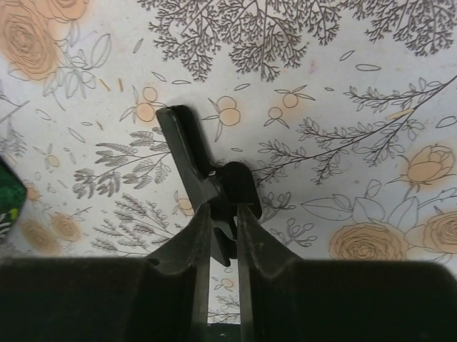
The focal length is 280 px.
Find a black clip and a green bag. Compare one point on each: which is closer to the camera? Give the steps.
Black clip: at (226, 187), depth ~ 14.6 cm
Green bag: at (13, 192), depth ~ 20.9 cm
Depths: 14.6 < 20.9
Closer: black clip
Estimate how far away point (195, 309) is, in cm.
6.5
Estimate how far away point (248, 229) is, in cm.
10.6
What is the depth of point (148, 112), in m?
0.15
